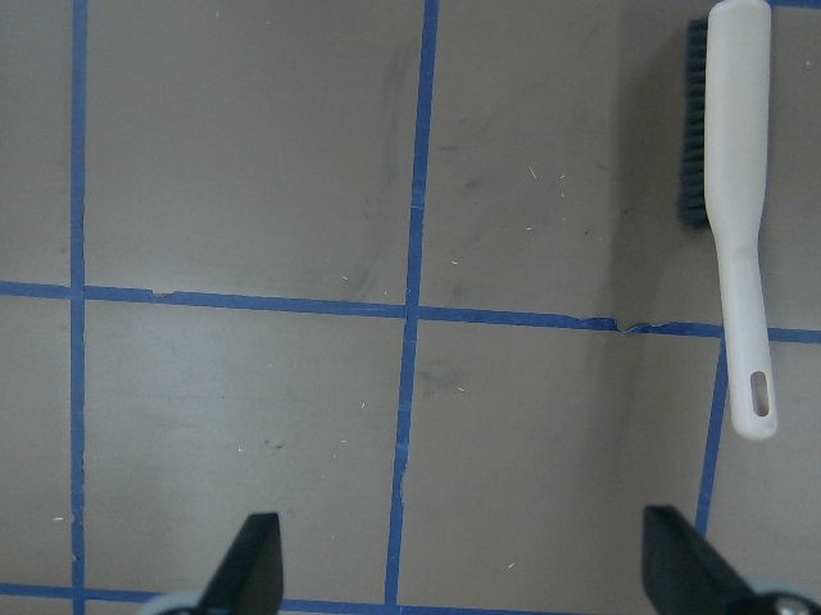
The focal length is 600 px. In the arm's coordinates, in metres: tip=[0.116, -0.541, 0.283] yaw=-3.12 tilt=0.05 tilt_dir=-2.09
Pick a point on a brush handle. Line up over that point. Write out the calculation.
Brush handle: at (736, 92)
Going straight down, the gripper lands at: (423, 363)
Offset right in the image ≈ 0.198 m
Offset up in the image ≈ 0.176 m
Image right, in the arm's axes = (cos(yaw), sin(yaw)) = (cos(-3.12), sin(-3.12)) = (-1.000, -0.022)
Image up, in the arm's axes = (-sin(yaw), cos(yaw)) = (0.022, -1.000)
Move = offset right × image right + offset up × image up = 0.198 × (-1.000, -0.022) + 0.176 × (0.022, -1.000) = (-0.194, -0.180) m
Target = tip + move = (0.116, -0.541) + (-0.194, -0.180) = (-0.078, -0.721) m
Length of the move = √((-0.194)² + (-0.180)²) = 0.265 m
Already lined up (within 0.02 m)? 0.265 ≥ 0.02, so no
